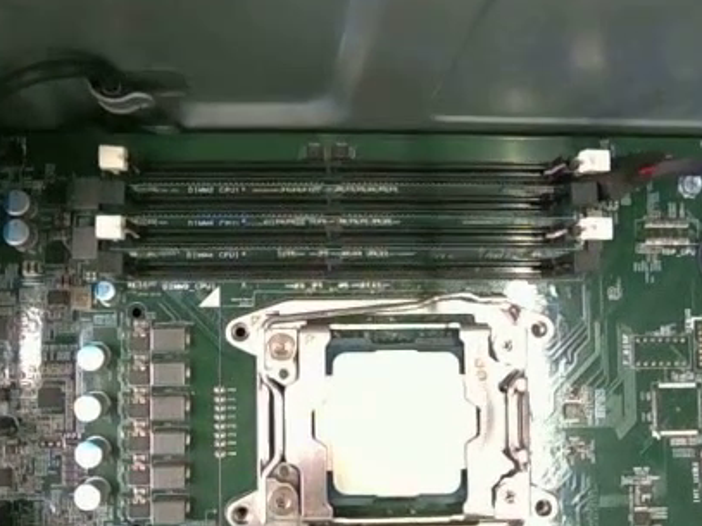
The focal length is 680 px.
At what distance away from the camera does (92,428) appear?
200 mm

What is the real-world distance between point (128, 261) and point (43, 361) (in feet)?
0.137

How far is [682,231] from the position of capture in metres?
0.229

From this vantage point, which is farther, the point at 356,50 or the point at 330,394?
the point at 330,394

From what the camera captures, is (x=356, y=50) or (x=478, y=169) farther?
(x=478, y=169)

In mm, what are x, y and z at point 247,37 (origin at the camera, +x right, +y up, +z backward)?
(-25, 54, -166)

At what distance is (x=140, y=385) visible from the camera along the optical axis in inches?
7.97

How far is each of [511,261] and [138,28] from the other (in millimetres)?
128

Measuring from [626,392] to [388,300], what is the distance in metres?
0.082

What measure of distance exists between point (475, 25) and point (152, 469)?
0.485 feet

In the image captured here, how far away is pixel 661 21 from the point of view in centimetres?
15.9

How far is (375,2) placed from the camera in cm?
15.1

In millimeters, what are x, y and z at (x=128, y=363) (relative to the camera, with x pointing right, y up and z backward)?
(-68, -31, -204)

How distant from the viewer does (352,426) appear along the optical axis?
0.201 m

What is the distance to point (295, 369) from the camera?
8.07 inches

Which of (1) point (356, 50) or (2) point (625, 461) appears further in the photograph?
(2) point (625, 461)

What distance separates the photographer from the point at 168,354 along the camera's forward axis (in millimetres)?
203

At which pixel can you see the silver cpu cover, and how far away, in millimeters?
(275,419), 203 millimeters
